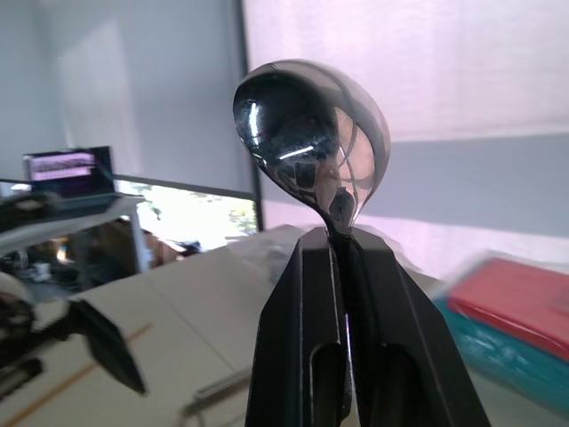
Quick one: depth of the metal spoon seen at (311, 133) (centimeters)?
Approx. 9.3 centimetres.
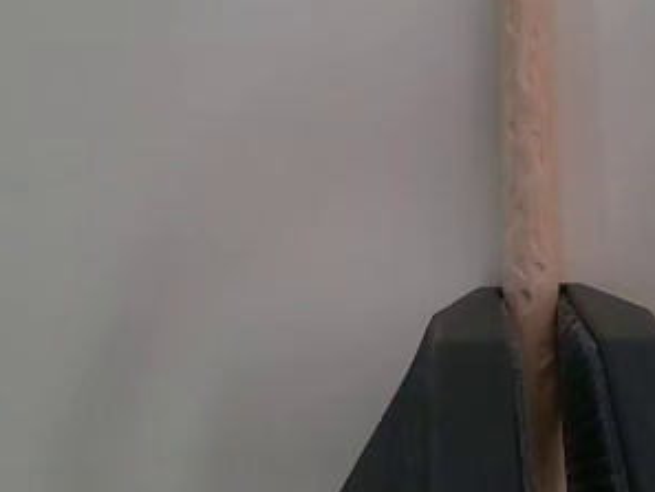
Quick one: depth of the spot at (226, 274) (centimeters)?
Approx. 11.4 centimetres.
